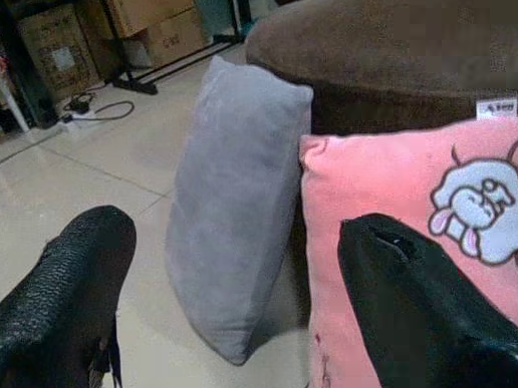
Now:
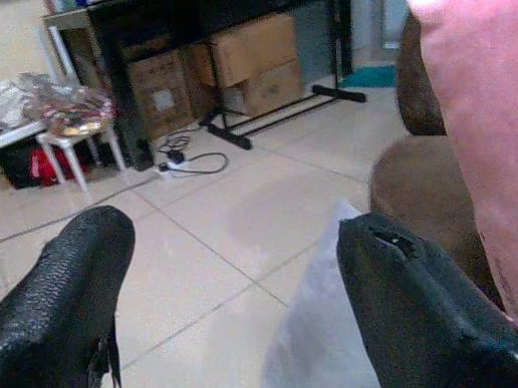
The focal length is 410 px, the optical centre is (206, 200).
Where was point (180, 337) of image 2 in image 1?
hidden
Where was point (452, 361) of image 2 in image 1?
on the gripper
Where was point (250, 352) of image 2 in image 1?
[161, 251]
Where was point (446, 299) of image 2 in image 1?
on the gripper
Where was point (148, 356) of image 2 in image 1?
hidden
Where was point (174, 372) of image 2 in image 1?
hidden
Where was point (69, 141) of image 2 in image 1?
out of view
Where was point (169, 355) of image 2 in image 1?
hidden
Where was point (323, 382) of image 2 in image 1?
[213, 218]
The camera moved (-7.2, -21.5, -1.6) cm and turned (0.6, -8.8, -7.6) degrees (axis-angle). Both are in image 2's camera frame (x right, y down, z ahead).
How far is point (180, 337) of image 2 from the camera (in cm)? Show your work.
In image 1: hidden, so can't triangulate
Depth ≈ 95.5 cm
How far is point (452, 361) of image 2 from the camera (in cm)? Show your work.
In image 1: it moves with the camera, so can't triangulate
Depth ≈ 6.1 cm
